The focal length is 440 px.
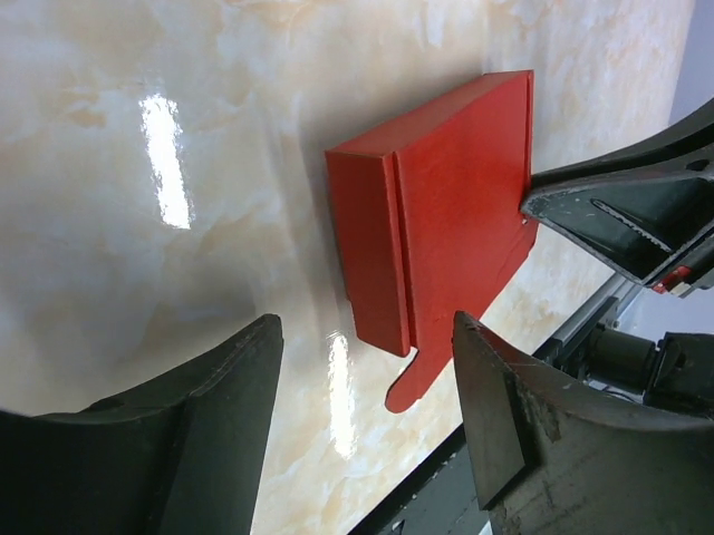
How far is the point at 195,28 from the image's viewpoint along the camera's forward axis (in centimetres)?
11.5

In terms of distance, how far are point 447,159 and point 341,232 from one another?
0.156ft

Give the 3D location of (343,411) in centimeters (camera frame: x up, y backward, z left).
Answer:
(-6.7, -20.3, 0.9)

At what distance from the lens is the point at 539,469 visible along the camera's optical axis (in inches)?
2.90

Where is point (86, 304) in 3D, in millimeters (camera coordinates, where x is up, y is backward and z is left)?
(-9, -111, 71)

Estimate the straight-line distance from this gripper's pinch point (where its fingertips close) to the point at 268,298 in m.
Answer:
0.04

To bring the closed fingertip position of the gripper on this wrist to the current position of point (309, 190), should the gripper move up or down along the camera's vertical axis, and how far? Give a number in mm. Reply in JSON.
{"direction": "up", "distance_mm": 47}

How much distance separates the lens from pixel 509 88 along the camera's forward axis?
0.631ft

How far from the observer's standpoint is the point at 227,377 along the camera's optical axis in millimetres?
93

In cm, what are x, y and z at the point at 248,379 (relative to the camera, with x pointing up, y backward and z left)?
(-2.8, -10.9, 2.9)

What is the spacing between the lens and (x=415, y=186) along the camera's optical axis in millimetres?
145

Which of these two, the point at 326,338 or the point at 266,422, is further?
the point at 326,338

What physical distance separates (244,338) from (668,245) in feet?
0.71

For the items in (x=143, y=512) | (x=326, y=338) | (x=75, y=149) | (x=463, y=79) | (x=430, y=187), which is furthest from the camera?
(x=463, y=79)

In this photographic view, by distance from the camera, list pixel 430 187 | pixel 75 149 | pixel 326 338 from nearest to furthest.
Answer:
pixel 75 149
pixel 430 187
pixel 326 338

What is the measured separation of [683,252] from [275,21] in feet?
0.72

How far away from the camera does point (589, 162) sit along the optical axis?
0.23 meters

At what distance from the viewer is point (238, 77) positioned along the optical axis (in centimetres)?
12.7

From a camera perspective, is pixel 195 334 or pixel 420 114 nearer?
pixel 195 334

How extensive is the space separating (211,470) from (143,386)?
22mm

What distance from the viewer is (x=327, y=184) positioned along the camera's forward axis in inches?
6.42

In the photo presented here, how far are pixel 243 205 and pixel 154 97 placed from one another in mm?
40

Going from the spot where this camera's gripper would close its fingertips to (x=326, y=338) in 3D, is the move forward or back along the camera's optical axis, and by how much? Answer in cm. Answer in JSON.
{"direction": "forward", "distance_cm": 3.3}

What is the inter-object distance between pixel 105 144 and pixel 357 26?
0.10 meters

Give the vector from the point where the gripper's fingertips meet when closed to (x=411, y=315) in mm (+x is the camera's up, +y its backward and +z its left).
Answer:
(1, -15, -17)

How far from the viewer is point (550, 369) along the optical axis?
0.309 feet

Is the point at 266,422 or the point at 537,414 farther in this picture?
the point at 266,422
